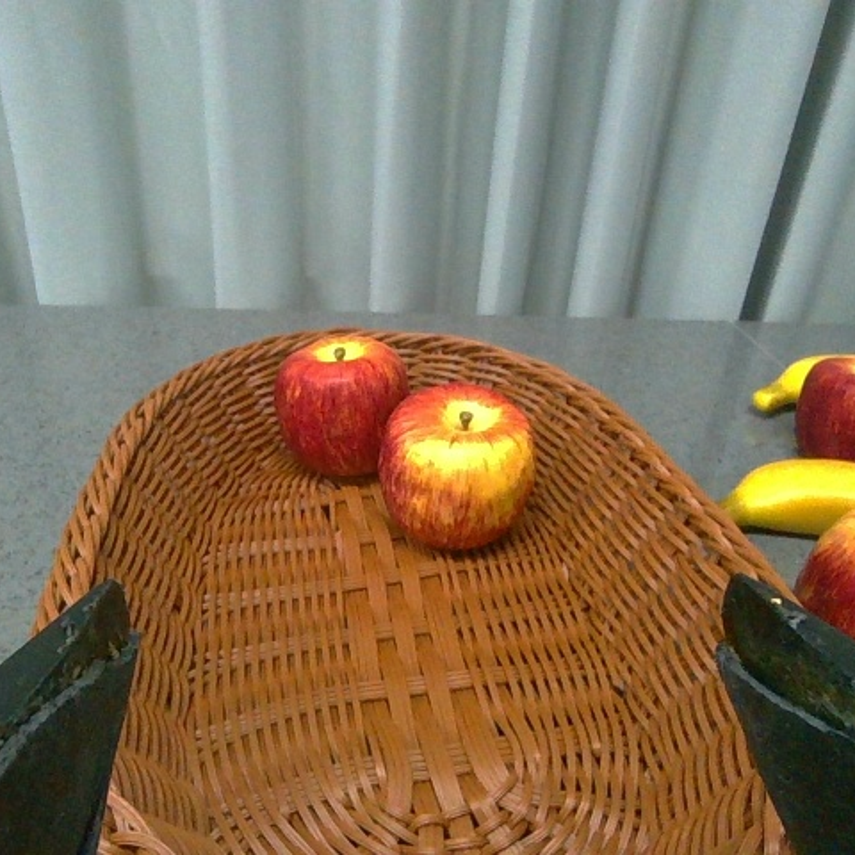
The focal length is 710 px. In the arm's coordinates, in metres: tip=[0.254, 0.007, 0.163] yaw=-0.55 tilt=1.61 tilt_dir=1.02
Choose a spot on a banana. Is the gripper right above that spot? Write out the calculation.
Banana: at (802, 494)
Spot straight below the gripper: below the image
Gap right in the image ≈ 0.224 m
Gap up in the image ≈ 0.220 m
Image right, in the arm's axes = (cos(yaw), sin(yaw)) = (cos(-0.55), sin(-0.55)) = (0.853, -0.523)
Image up, in the arm's axes = (-sin(yaw), cos(yaw)) = (0.523, 0.853)
Move = gap right × image right + gap up × image up = 0.224 × (0.853, -0.523) + 0.220 × (0.523, 0.853) = (0.306, 0.071) m
New position = tip + move = (0.254, 0.007) + (0.306, 0.071) = (0.560, 0.078) m
Length of the move = √(0.306² + 0.071²) = 0.314 m
Lined up (within 0.02 m)? 0.314 ≥ 0.02, so no
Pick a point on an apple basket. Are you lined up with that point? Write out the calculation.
Apple basket: at (351, 690)
Spot straight below the gripper: below the image
Gap right in the image ≈ -0.004 m
Gap up in the image ≈ 0.109 m
Image right, in the arm's axes = (cos(yaw), sin(yaw)) = (cos(-0.55), sin(-0.55)) = (0.853, -0.523)
Image up, in the arm's axes = (-sin(yaw), cos(yaw)) = (0.523, 0.853)
Move = gap right × image right + gap up × image up = -0.004 × (0.853, -0.523) + 0.109 × (0.523, 0.853) = (0.054, 0.095) m
New position = tip + move = (0.254, 0.007) + (0.054, 0.095) = (0.308, 0.102) m
Length of the move = √(0.054² + 0.095²) = 0.109 m
Lined up (within 0.02 m)? 0.109 ≥ 0.02, so no
